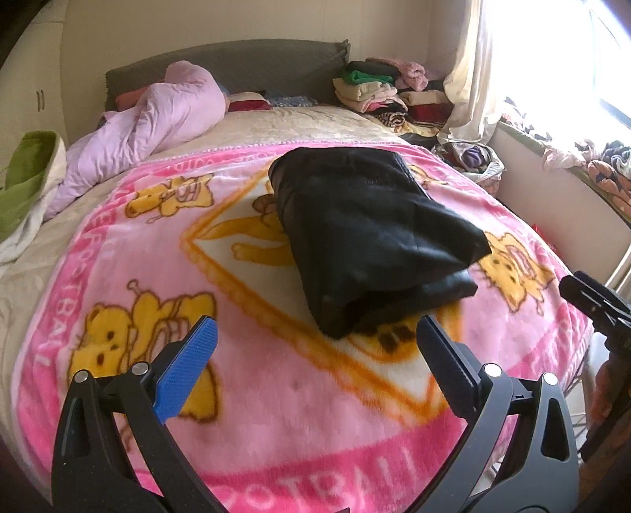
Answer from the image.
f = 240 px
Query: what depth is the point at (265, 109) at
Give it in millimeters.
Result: About 1403 mm
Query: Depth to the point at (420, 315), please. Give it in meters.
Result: About 0.258 m
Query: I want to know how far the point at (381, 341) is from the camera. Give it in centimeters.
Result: About 23.3 cm
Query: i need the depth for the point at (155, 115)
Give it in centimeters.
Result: About 65.0 cm
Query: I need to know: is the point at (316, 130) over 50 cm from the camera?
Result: Yes
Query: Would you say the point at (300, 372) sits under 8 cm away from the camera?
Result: No
